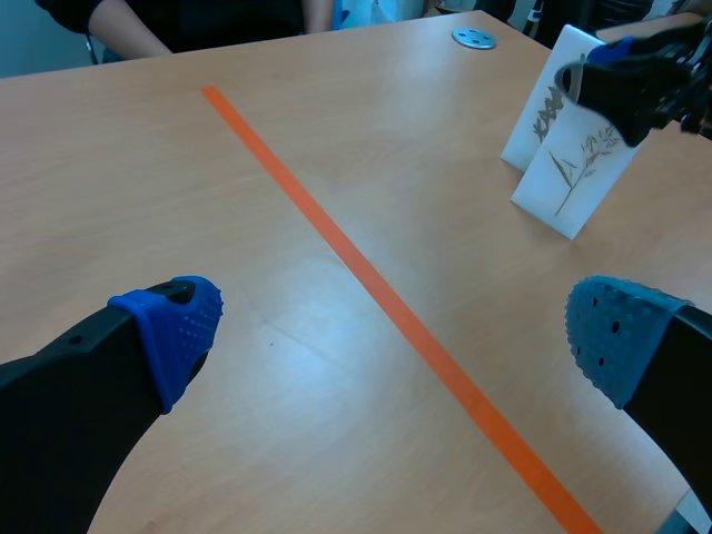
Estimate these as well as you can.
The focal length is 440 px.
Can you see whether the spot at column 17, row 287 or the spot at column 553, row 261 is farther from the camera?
spot at column 553, row 261
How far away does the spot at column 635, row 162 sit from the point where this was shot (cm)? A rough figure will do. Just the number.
56
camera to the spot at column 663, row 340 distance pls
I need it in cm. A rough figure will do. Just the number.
8
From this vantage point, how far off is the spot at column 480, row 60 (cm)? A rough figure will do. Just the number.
69
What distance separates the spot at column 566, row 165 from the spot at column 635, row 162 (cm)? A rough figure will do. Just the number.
23
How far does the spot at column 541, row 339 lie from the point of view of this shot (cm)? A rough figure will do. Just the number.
36
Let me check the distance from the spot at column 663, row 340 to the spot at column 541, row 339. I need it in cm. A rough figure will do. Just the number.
29
